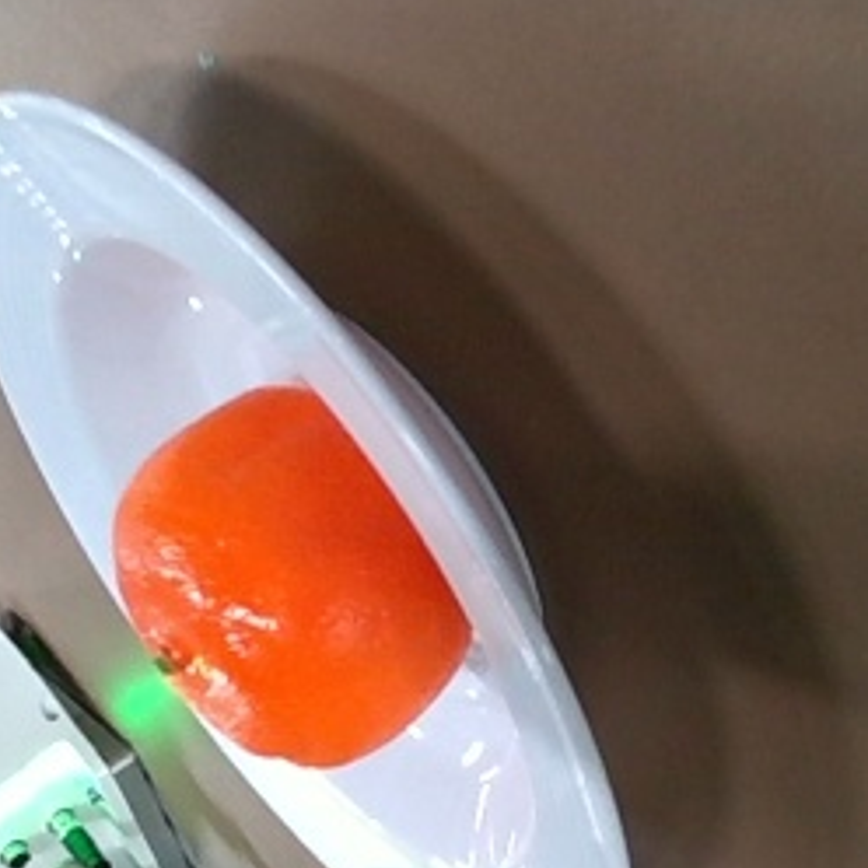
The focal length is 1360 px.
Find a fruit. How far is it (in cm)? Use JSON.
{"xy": [292, 596], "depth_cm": 24.0}
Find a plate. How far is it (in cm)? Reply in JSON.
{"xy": [134, 302], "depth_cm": 29.6}
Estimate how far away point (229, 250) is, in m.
0.204
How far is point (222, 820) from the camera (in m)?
0.647
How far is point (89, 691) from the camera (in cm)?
73.7
